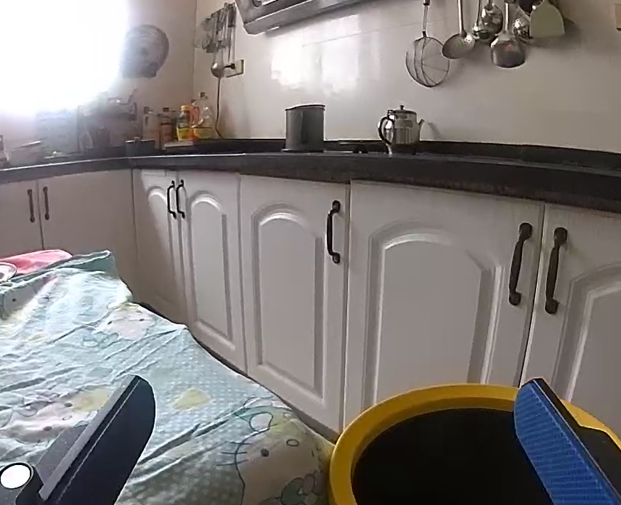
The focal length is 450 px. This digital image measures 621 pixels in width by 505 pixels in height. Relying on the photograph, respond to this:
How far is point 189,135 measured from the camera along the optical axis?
207.9 cm

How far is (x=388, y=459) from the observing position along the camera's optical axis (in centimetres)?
41.3

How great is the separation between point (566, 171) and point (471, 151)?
72.5cm

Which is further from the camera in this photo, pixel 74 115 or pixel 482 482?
pixel 74 115

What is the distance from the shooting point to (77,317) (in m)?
0.503

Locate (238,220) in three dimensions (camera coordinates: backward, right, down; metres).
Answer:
(-1.210, -0.197, -0.088)

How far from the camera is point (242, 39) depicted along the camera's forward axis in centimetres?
203.6

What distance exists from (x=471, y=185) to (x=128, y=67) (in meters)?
2.134

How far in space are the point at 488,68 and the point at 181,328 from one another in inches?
44.85

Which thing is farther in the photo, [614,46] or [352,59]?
[352,59]

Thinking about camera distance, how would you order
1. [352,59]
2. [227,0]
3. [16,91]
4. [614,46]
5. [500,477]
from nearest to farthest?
1. [500,477]
2. [614,46]
3. [352,59]
4. [16,91]
5. [227,0]

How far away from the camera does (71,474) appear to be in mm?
71

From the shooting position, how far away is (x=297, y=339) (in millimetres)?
1093

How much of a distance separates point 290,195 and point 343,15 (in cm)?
93.6

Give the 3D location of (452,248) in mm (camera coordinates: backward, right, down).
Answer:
(-725, 238, -8)

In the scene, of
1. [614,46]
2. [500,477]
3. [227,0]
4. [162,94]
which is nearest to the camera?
[500,477]

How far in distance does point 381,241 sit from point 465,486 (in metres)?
0.495

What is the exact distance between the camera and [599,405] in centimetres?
54.8

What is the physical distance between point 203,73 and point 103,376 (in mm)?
2278

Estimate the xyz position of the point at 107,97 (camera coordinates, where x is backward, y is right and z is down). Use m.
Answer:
(-2.087, -1.083, -0.820)

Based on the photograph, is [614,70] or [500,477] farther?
[614,70]

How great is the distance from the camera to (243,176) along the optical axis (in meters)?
1.162

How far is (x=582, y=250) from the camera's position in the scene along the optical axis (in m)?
0.551
